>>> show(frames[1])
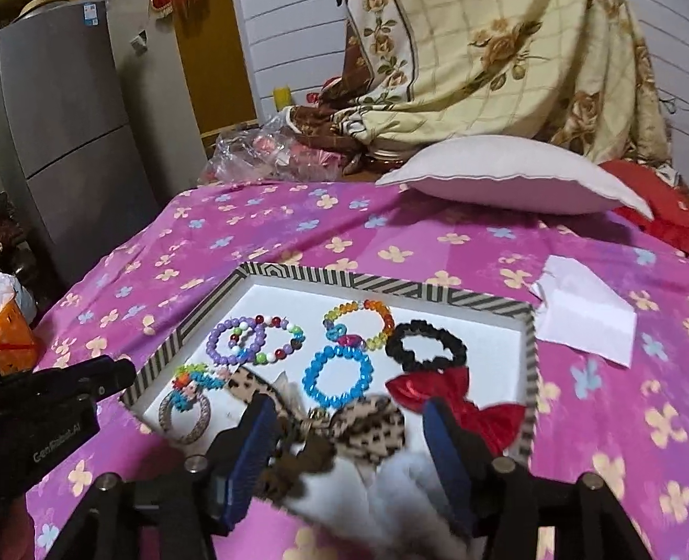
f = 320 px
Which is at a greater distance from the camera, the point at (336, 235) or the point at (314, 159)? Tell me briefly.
The point at (314, 159) is the farther one.
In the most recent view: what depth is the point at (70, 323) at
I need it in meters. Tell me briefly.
The point at (70, 323) sits about 0.43 m away.
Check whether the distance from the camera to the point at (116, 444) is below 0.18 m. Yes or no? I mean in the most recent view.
no
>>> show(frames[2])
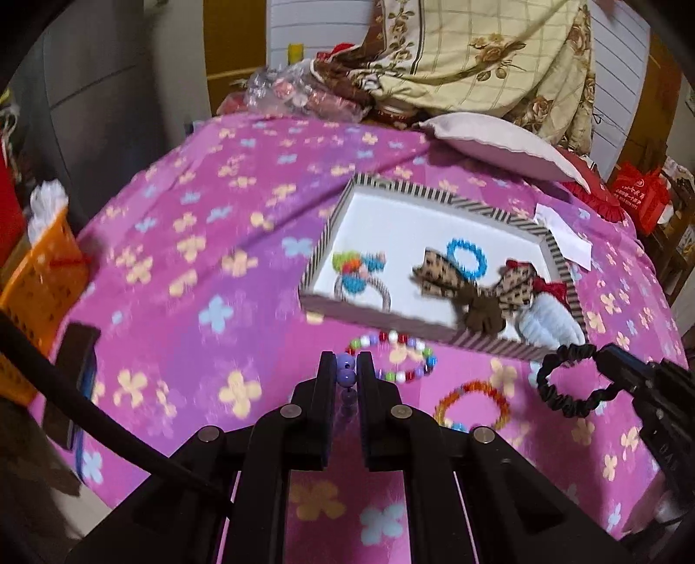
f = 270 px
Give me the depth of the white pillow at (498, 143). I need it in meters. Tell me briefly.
Estimated at 0.42 m.
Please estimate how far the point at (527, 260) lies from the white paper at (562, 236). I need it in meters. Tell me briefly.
Somewhere around 0.14 m.
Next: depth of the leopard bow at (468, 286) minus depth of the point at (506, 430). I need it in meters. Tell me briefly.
by 0.06 m
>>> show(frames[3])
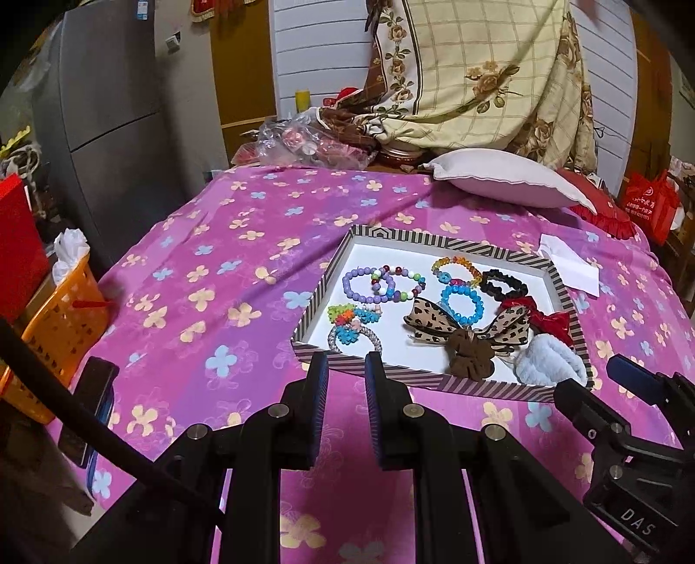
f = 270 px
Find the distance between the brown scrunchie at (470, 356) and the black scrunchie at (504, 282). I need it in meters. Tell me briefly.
Estimated: 0.19 m.
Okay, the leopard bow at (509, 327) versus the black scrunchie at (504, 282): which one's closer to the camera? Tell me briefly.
The leopard bow is the nearer one.
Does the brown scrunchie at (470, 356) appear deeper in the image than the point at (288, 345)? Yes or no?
no
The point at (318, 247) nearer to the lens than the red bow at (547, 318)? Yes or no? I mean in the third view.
no
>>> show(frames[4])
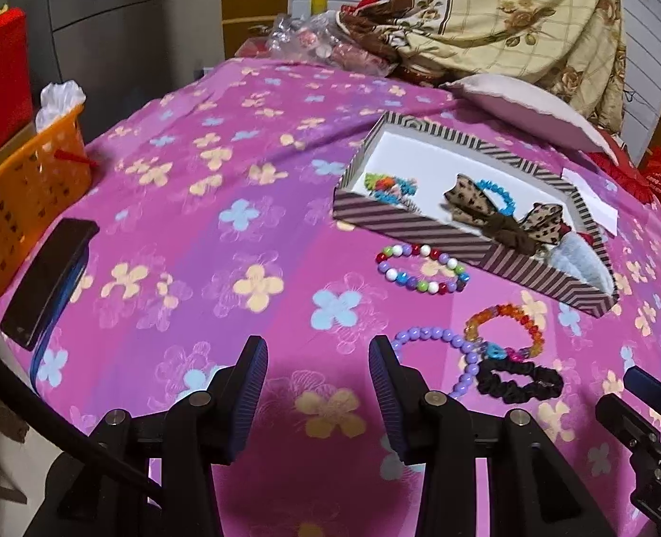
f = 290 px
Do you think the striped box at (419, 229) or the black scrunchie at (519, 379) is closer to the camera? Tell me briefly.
Going with the black scrunchie.
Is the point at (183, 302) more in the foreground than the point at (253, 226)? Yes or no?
yes
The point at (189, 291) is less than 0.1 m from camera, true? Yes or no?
no
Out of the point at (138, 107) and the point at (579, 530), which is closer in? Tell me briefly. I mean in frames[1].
The point at (579, 530), by the look of it.
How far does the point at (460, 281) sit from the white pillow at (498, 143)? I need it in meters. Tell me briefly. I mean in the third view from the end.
About 0.37 m.
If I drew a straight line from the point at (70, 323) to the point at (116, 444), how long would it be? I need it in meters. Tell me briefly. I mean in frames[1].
Just about 0.35 m.
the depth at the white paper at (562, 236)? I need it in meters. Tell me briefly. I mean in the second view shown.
About 0.37 m from the camera.
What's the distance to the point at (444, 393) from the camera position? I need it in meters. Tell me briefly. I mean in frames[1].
Depth: 0.22 m.
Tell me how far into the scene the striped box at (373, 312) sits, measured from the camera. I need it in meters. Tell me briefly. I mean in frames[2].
Close to 0.23 m.
